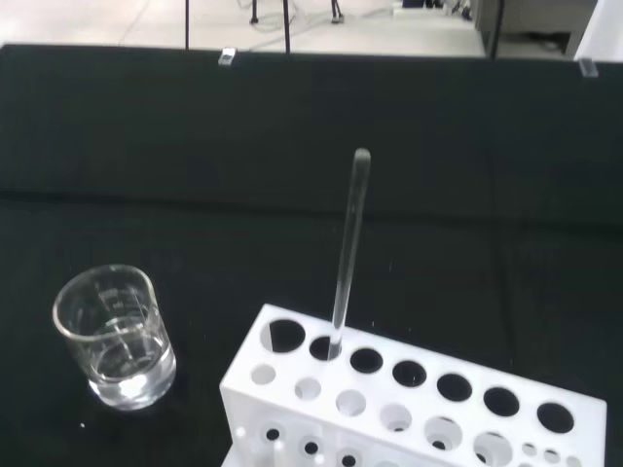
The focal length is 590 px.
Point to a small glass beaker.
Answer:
[115,334]

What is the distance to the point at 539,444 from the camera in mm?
344

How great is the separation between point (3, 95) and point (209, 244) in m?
0.417

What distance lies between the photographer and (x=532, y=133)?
71.0 cm

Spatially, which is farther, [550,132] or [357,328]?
[550,132]

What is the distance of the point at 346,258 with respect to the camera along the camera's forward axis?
0.331 m

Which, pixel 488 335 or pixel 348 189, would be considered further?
pixel 348 189

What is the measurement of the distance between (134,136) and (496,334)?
474mm

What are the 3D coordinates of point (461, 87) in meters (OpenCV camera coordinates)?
(0.194, -0.195, 0.788)

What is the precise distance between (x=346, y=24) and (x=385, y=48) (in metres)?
0.262

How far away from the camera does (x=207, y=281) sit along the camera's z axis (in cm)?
55.5

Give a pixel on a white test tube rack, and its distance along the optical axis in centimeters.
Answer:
(409,399), 36.5 centimeters

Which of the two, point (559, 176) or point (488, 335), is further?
point (559, 176)

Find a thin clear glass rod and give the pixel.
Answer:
[349,255]

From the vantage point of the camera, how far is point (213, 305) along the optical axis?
21.05 inches

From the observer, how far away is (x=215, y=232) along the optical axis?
1.974ft

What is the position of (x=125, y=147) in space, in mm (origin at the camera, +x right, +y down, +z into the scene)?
(-224, -103, 707)

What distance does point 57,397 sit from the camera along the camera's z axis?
18.58 inches

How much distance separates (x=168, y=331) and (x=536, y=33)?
228.8cm

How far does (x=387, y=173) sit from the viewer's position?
0.663 m
